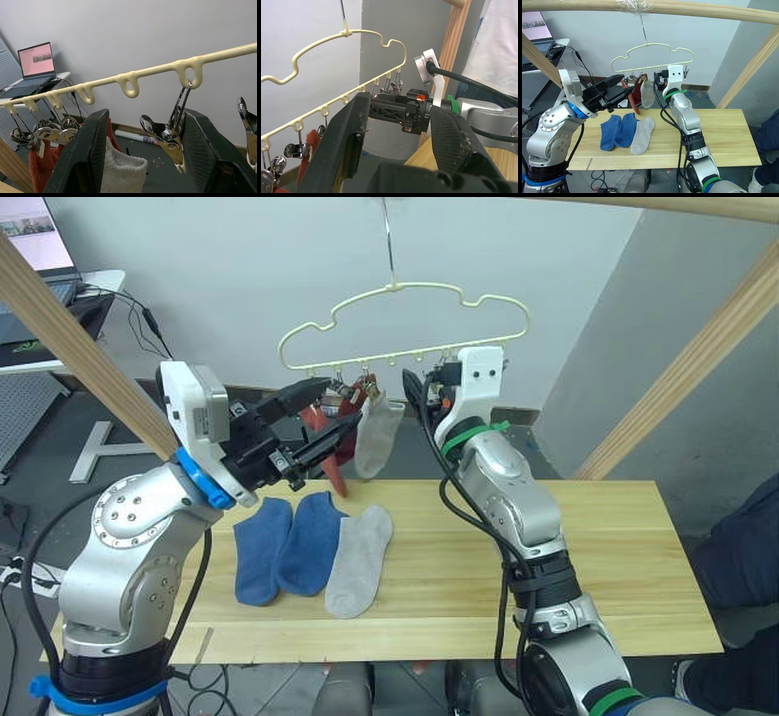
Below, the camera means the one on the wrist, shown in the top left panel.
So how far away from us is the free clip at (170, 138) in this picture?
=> 0.097 metres
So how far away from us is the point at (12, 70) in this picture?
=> 1.363 metres
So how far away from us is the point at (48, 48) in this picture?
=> 1.072 metres
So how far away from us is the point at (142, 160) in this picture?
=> 0.152 metres
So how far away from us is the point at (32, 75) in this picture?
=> 1.149 metres
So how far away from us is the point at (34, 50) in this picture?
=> 1.125 metres
